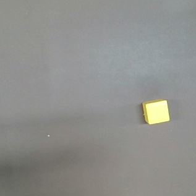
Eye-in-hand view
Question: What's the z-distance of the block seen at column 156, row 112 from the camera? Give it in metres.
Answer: Depth: 0.545 m.

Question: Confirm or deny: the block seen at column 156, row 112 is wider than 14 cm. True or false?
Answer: False

